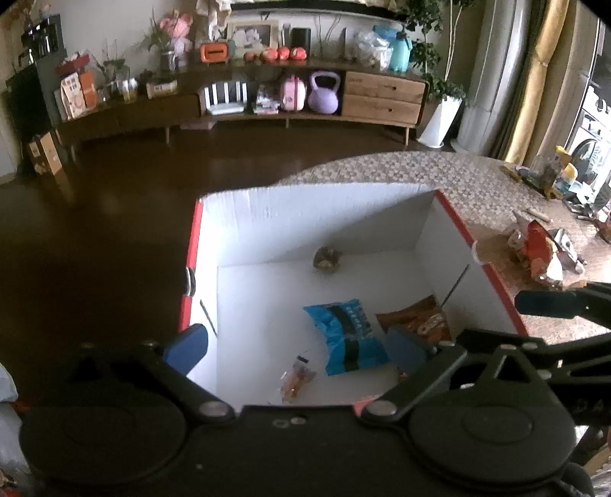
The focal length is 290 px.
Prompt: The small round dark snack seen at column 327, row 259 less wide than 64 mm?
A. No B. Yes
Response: B

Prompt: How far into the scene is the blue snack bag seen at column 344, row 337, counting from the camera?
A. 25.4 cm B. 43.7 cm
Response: A

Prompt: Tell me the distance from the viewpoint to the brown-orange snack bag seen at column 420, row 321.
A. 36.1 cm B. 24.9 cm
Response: B

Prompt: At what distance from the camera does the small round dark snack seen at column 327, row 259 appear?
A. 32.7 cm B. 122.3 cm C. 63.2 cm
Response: A

